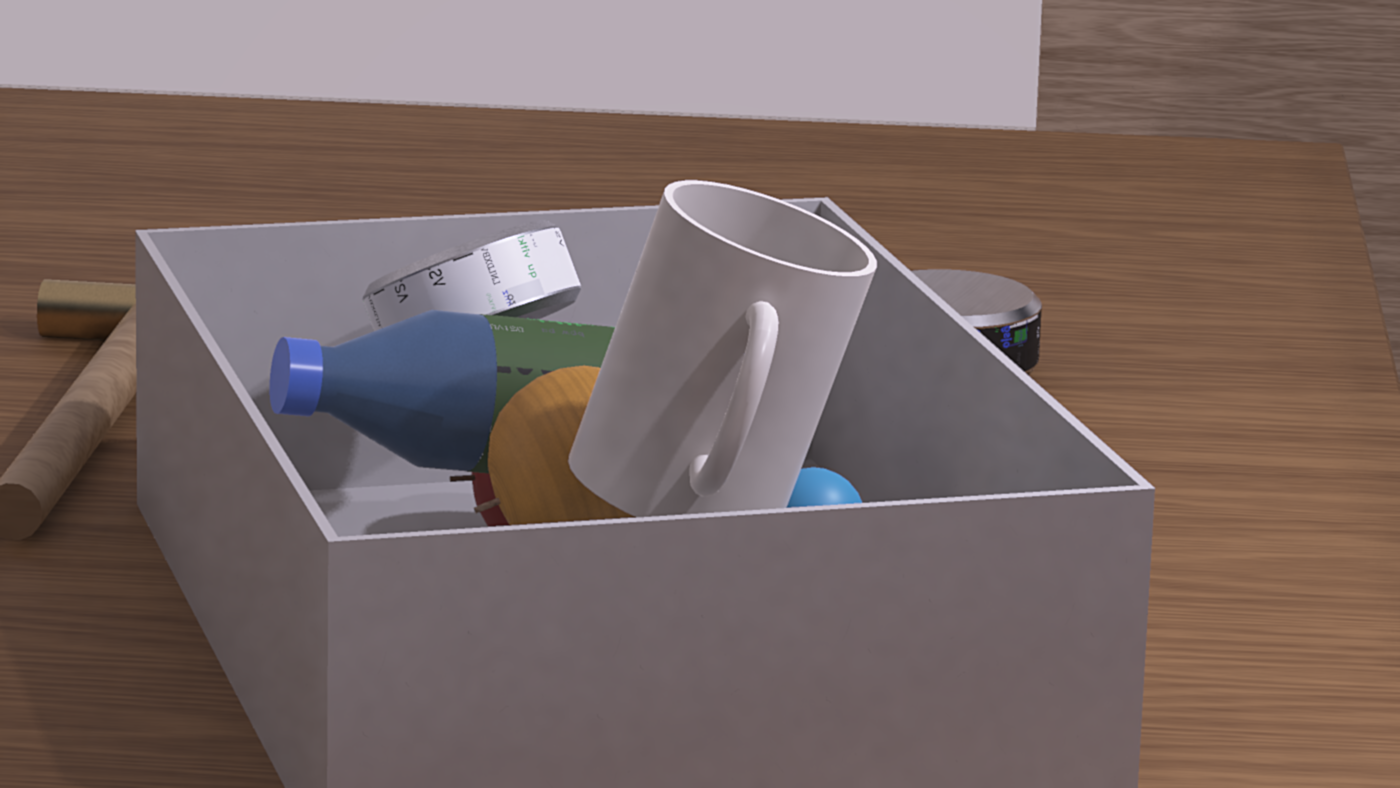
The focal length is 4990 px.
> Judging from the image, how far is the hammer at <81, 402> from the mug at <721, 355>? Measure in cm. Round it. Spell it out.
Forty-six centimetres.
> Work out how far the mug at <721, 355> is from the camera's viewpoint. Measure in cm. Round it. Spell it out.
One hundred seventy-eight centimetres.
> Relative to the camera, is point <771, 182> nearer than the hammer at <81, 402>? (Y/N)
N.
